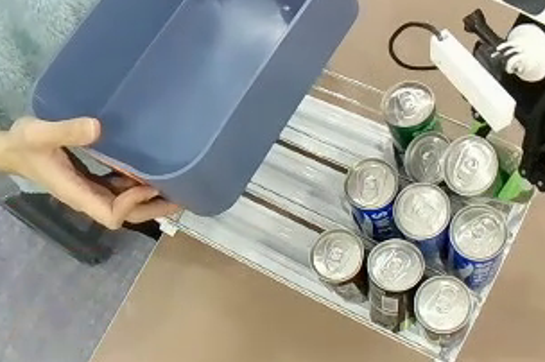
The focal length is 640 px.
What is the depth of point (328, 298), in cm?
70.2
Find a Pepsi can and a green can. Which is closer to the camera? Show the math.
Pepsi can: pixel (370, 183), depth ≈ 58.5 cm
Green can: pixel (411, 103), depth ≈ 52.1 cm
Compare the depths: 52.1 < 58.5
Answer: green can
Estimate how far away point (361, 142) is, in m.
0.75
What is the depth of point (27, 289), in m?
1.88
